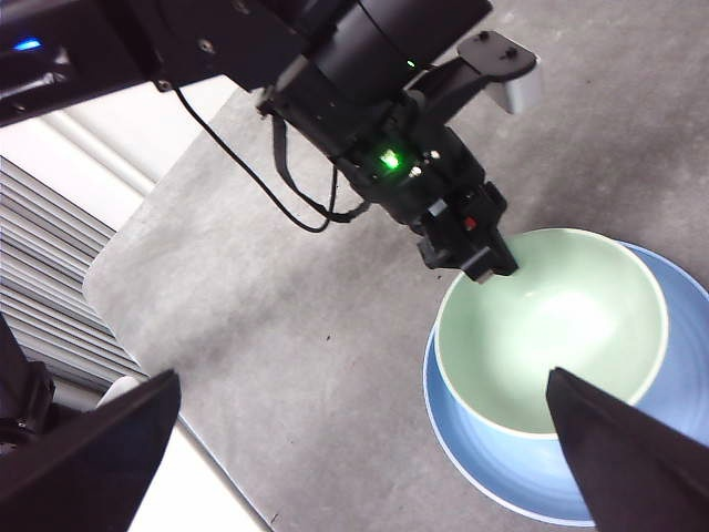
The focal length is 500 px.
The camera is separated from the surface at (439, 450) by 37.8 centimeters.
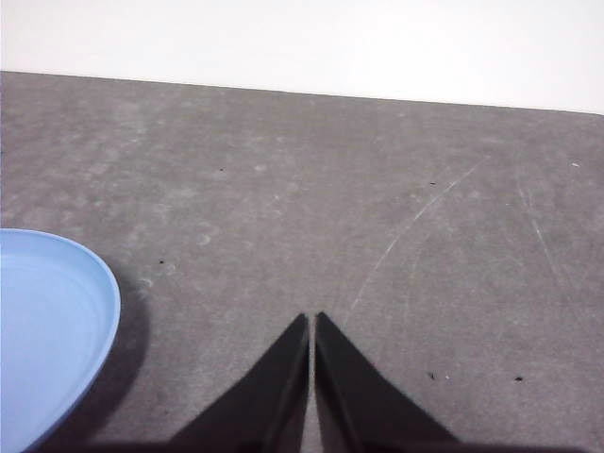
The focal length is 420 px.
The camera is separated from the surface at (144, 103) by 59.9 centimeters.
